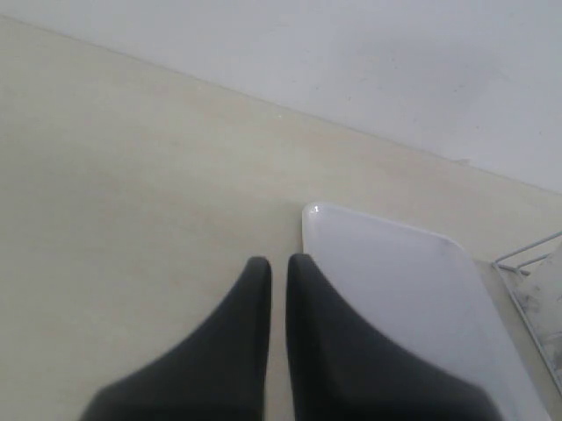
Input: How far is point 368,47 located from point 479,89 in cm?
Output: 18.1
Input: How much farther off is point 368,47 than point 27,371 in cm?
Output: 36.7
Input: Tell me the distance from the camera to point 321,75. [cm]
Output: 65.3
Input: Say which is more distant from the camera: point 403,310 or point 374,119.
Output: point 374,119
Input: Point 479,89 nearer to the lens than point 34,277?
Output: Nope
